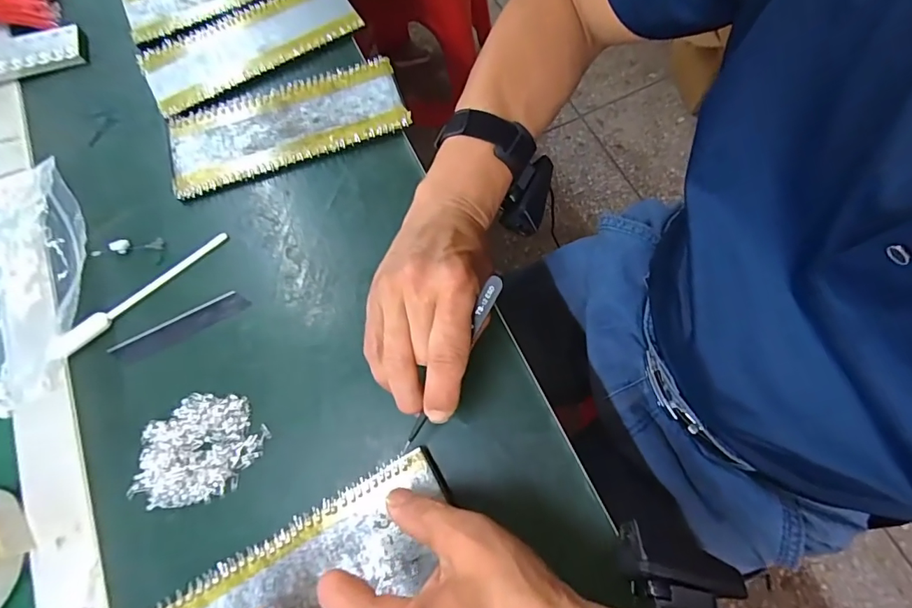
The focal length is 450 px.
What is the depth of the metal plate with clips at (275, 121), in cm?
39.9
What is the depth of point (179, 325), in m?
0.339
